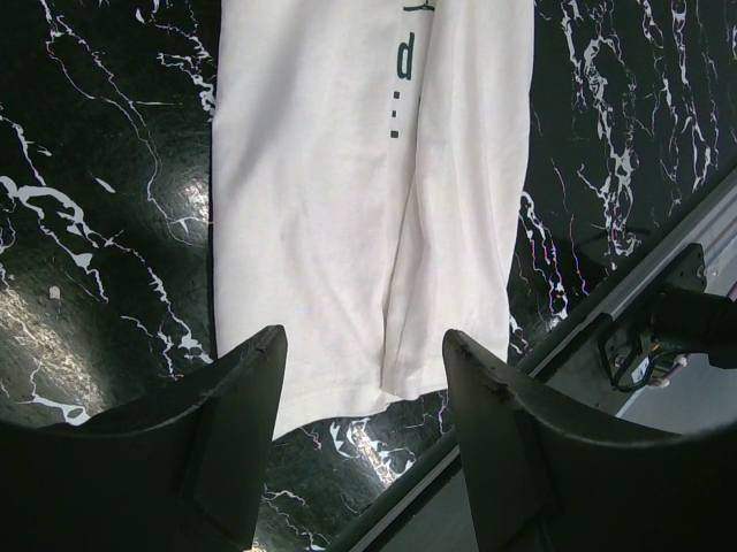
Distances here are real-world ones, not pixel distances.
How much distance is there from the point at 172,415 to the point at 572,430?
0.209 ft

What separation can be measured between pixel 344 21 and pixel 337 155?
80 mm

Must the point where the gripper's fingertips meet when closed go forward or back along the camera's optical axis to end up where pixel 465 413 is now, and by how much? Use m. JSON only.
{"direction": "back", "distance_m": 0.027}

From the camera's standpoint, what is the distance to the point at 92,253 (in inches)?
8.97

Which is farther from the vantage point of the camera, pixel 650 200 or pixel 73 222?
pixel 650 200

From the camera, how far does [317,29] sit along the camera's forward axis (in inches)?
10.31

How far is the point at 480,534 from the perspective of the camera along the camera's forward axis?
0.344 feet

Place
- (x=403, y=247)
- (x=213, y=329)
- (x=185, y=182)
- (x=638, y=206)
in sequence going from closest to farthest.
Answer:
(x=185, y=182)
(x=213, y=329)
(x=403, y=247)
(x=638, y=206)

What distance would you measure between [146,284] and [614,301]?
1.465 ft

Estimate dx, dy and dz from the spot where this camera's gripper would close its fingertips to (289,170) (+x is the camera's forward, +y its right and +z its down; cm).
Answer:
(10.9, -4.4, -8.2)

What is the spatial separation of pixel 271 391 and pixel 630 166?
1.487ft

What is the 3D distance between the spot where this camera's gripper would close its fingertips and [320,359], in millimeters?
155

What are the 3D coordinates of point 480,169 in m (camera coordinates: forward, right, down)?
(0.331, 0.082, -0.082)

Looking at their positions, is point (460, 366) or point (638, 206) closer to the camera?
point (460, 366)

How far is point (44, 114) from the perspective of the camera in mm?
208

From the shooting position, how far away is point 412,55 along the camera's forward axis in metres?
0.30

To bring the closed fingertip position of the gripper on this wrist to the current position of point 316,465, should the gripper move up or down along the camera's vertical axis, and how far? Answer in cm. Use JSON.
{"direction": "down", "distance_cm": 11.3}

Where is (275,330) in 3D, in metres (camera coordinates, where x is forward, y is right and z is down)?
(0.139, -0.029, 0.016)

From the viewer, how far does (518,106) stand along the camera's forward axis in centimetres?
32.8

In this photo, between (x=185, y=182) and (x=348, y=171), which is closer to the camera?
(x=185, y=182)

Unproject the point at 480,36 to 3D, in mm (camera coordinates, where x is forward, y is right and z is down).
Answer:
(304, 76, -167)

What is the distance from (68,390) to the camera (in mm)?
233

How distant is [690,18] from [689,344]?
0.33 m

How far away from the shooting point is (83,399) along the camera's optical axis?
237 mm

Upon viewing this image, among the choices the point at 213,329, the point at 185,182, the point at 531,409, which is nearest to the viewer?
the point at 531,409

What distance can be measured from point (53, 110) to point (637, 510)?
0.863 feet

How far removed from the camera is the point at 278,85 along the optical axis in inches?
9.88
